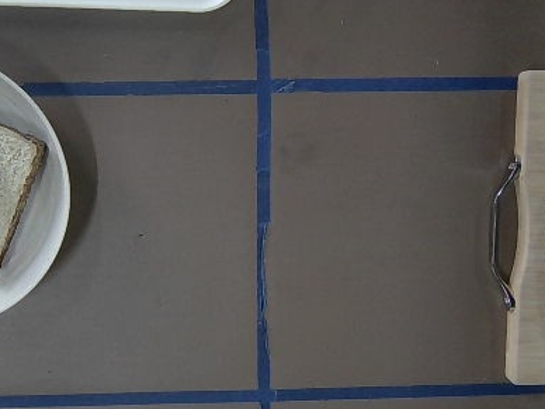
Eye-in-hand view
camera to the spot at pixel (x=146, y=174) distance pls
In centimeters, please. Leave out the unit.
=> 48.2
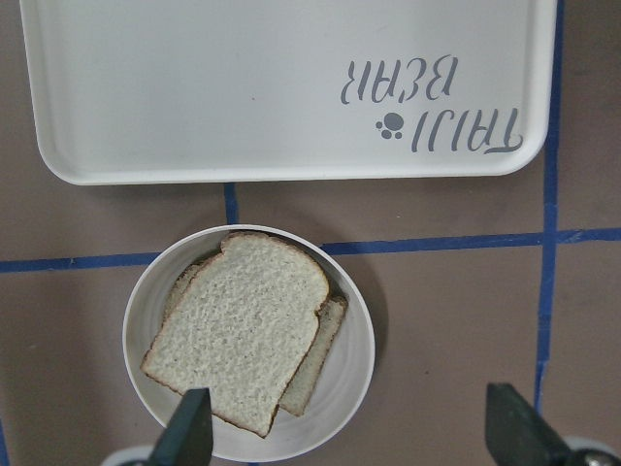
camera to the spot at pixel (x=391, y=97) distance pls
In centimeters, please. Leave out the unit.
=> 33.3
